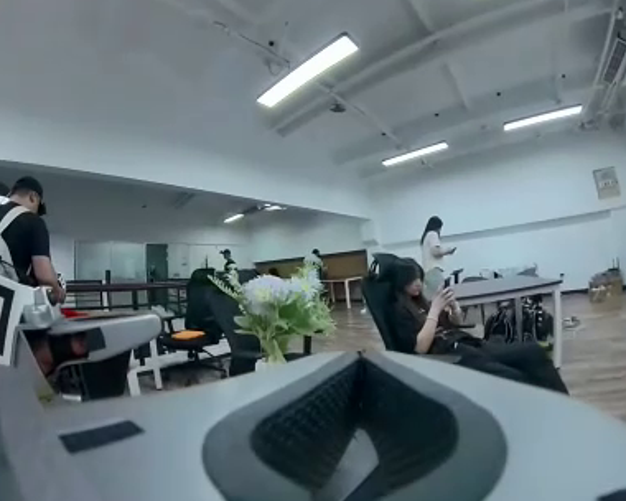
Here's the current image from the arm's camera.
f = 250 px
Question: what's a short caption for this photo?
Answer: people in a spacious office room

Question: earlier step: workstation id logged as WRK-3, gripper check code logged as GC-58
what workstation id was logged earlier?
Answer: WRK-3

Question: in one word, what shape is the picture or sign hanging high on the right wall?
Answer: rectangular

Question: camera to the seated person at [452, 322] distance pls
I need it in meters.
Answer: 1.33

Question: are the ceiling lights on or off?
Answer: on

